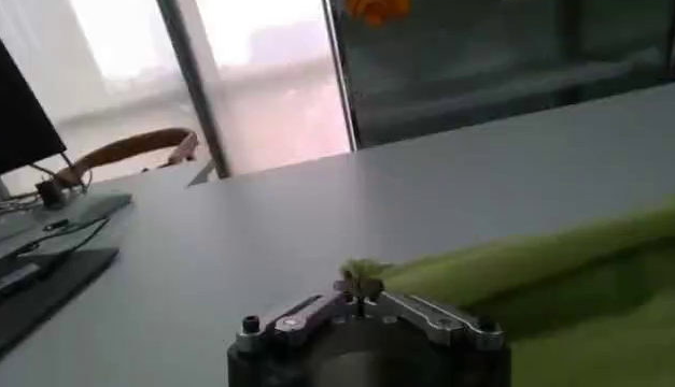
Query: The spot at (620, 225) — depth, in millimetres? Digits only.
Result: 256
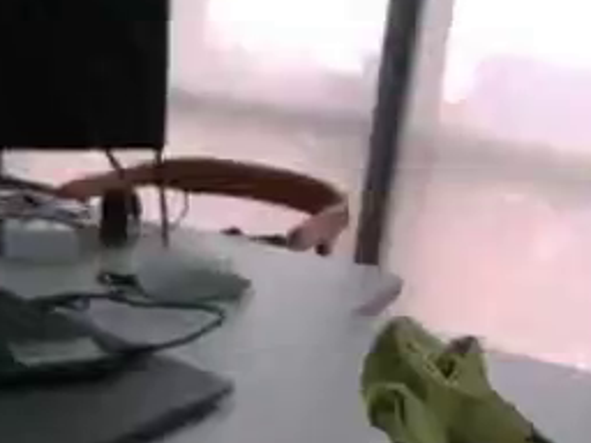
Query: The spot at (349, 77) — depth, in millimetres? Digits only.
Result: 1902
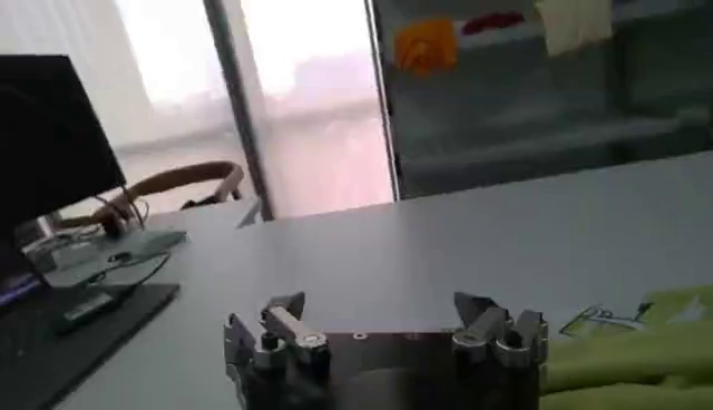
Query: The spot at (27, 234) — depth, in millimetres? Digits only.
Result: 1989
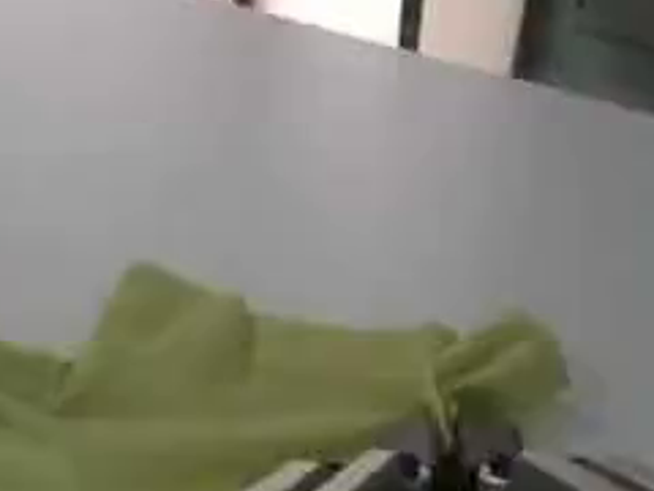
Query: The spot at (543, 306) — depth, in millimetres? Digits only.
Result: 252
